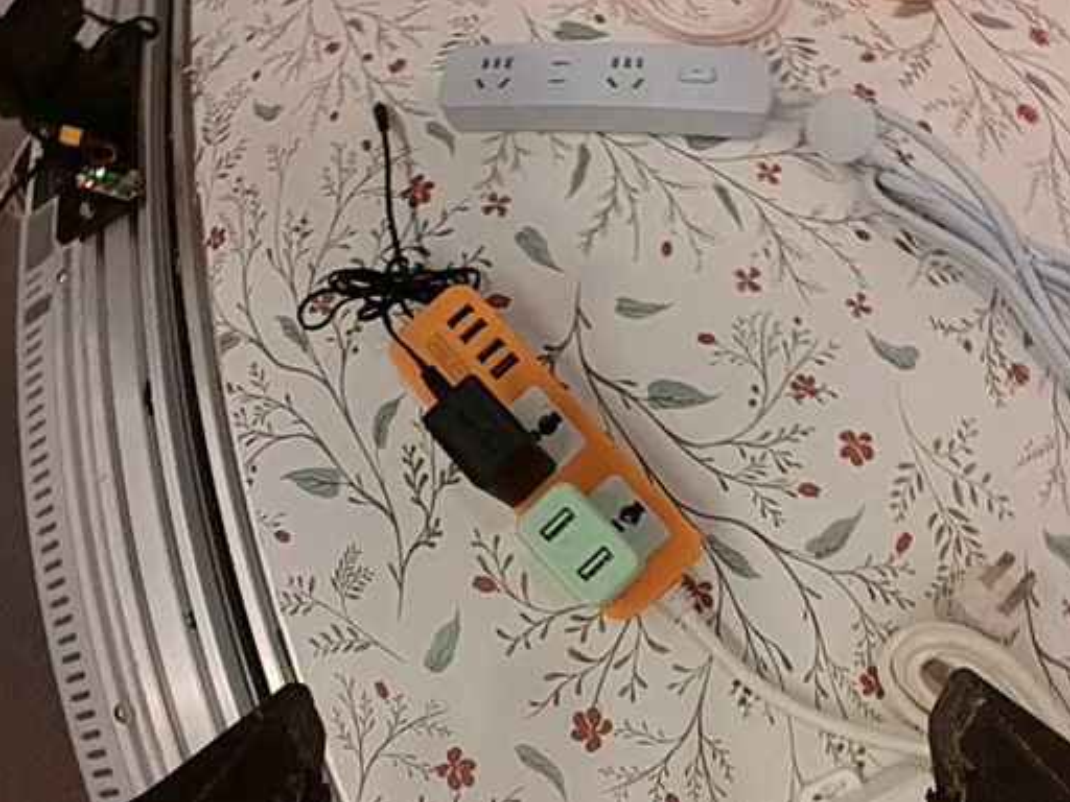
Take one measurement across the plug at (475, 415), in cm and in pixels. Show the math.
Real span ~ 2.6 cm
Edge pixels: (443, 450), (495, 396)
Span in the image = sqrt((495 - 443)**2 + (450 - 396)**2) = 75 px
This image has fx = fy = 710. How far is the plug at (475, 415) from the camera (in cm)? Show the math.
Distance = focal length * real span / span in the image = 710 * 2.6 / 75 = 24.6 cm
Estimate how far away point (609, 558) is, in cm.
22.6
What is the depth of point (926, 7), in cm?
38.4
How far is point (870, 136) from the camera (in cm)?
31.8
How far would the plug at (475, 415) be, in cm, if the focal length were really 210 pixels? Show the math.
Distance = focal length * real span / span in the image = 210 * 2.6 / 75 = 7.3 cm
